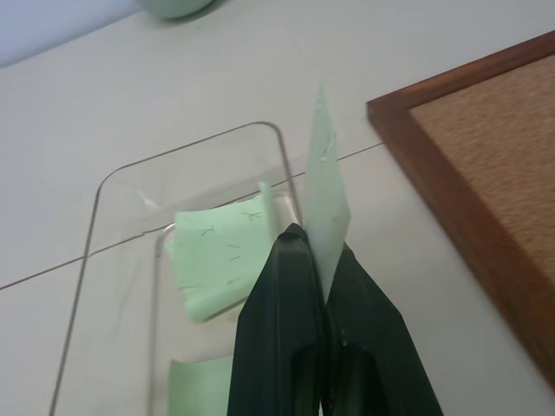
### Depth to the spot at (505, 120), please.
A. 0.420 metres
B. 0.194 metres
B.

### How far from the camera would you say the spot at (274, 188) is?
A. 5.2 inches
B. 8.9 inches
B.

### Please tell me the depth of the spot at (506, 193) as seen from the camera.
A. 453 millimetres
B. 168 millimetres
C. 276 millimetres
B.

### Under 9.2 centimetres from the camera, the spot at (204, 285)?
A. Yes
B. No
B.

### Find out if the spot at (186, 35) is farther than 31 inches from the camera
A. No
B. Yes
A.

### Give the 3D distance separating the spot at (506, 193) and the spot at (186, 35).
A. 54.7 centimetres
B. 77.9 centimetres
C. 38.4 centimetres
C.

